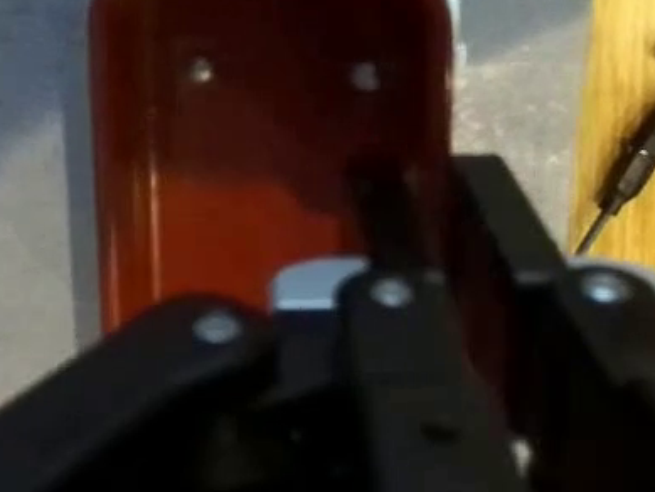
So how far away from us is point <78, 265> in this picture? Measure in cm. No need to be exact.
=> 22 cm
Measure the straight-line distance from point <546, 63> to point <78, 265>. Measure in cm. No need to be exact.
=> 9 cm
Work out how far point <218, 112> is from point <458, 125>. Measure in cm. No need to be exact.
=> 4 cm
